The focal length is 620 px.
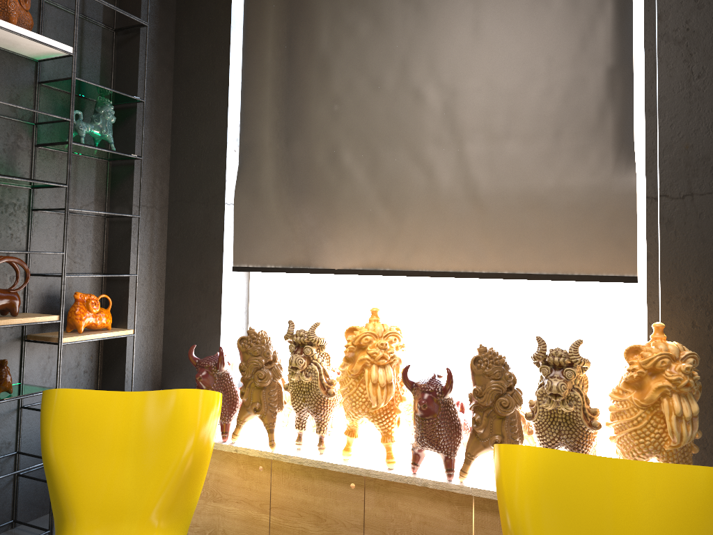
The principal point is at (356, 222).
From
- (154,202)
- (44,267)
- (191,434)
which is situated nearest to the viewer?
(191,434)

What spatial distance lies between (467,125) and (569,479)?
6.22 feet

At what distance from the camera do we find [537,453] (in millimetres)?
1609

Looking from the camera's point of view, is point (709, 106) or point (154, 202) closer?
point (709, 106)

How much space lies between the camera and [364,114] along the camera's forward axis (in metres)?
3.33

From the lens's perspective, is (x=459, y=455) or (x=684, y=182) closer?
(x=684, y=182)

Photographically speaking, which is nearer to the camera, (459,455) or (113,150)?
(459,455)

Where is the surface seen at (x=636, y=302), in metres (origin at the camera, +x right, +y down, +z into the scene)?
(1.35, 0.38, 2.97)

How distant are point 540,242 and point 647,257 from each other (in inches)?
18.1

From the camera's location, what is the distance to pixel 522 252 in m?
2.94

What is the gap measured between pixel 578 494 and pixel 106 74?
333cm

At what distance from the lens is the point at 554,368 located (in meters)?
2.24

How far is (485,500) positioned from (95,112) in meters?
2.80

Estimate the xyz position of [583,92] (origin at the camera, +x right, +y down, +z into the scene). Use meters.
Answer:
(1.06, -0.61, 2.87)

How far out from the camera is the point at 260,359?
2739 millimetres

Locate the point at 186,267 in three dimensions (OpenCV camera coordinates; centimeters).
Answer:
(-105, 27, 378)

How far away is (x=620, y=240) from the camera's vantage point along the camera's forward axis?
9.05 ft

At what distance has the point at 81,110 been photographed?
3.50 metres

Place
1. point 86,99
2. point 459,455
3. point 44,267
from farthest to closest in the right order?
point 86,99
point 44,267
point 459,455

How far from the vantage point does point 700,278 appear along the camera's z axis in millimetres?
2427

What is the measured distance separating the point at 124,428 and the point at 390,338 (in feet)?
3.45

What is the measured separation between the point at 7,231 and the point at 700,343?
126 inches

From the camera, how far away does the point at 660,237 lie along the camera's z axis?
2.50 metres
